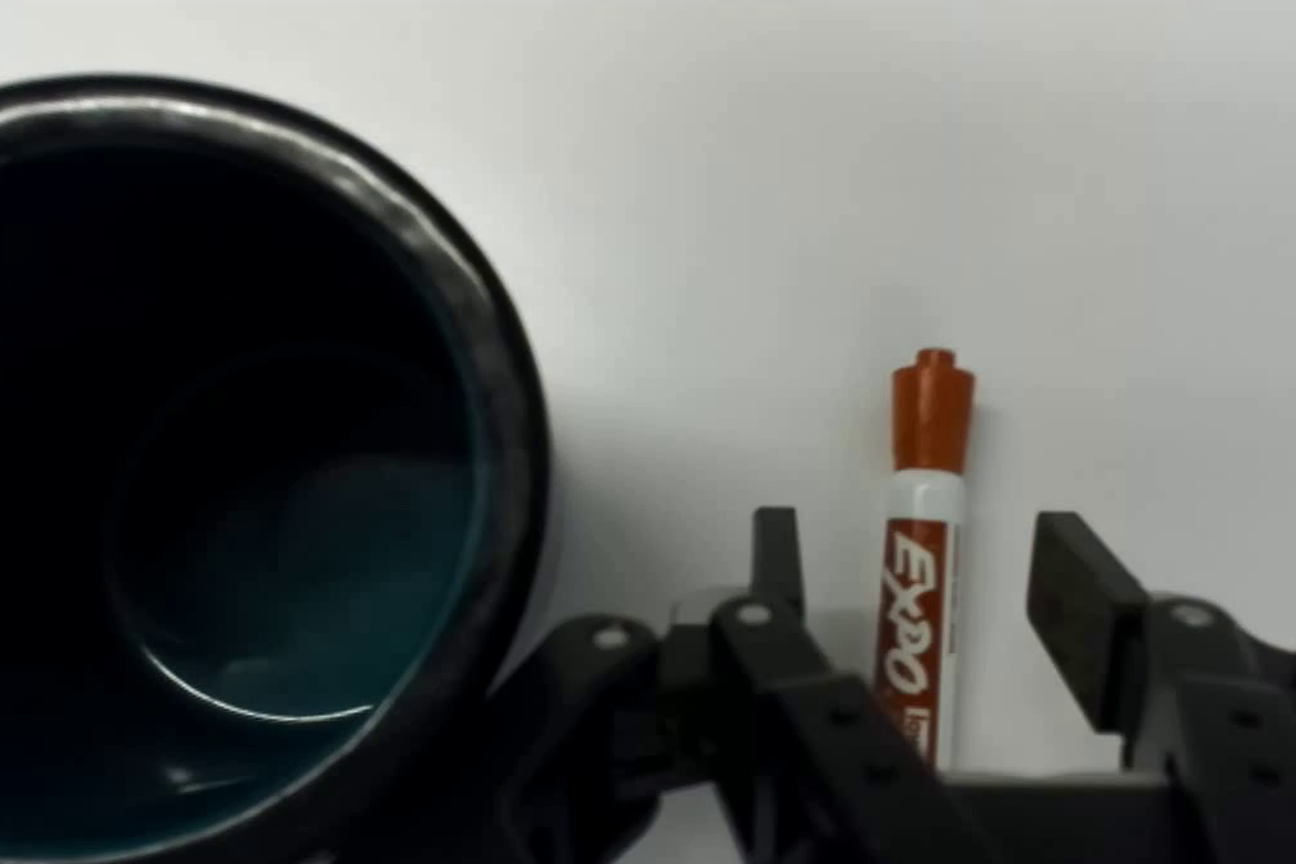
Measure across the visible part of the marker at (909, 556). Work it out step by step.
True size ≈ 1.6 cm
Edges: (883, 555), (956, 559)
Apparent size = √((956 - 883)² + (559 - 555)²) = 73 px
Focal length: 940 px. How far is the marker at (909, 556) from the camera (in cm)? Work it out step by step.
Distance from the camera = focal length × true size / apparent size = 940 × 1.6 / 73 = 20.6 cm
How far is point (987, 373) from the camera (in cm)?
22.9
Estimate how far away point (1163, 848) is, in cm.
8.7
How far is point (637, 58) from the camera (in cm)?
22.8
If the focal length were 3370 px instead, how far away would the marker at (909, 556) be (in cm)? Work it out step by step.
Distance from the camera = focal length × true size / apparent size = 3370 × 1.6 / 73 = 73.9 cm
